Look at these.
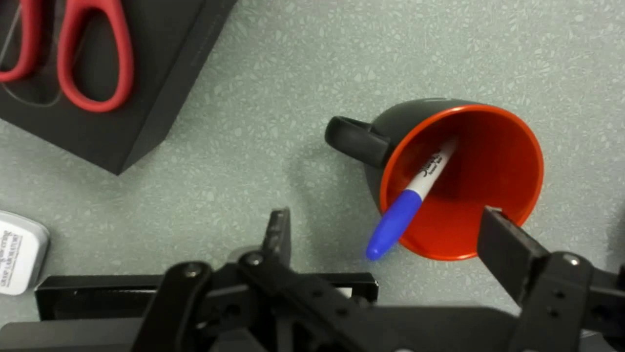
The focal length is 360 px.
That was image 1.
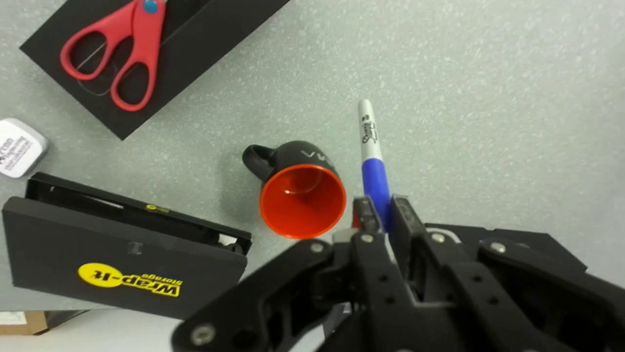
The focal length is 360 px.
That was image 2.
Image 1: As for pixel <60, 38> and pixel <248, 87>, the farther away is pixel <248, 87>.
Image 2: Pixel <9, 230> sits 37cm from the camera.
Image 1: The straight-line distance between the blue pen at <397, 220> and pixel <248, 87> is 14cm.
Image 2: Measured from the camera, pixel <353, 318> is 9cm away.
